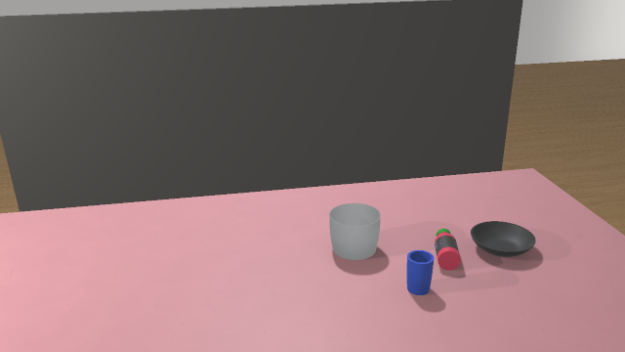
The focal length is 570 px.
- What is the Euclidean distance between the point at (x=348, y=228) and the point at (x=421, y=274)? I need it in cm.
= 17.5
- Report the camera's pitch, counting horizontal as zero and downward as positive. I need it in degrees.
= 23
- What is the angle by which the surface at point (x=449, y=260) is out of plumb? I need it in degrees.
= 0
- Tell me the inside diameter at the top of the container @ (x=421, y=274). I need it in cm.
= 3.9
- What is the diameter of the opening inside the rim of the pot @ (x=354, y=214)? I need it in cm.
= 10.0
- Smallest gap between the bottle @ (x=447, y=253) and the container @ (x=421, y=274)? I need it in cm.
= 5.6
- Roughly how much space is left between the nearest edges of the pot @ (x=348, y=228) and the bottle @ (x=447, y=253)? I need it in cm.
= 11.3
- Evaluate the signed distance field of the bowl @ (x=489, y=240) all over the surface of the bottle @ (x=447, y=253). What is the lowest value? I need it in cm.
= 3.4
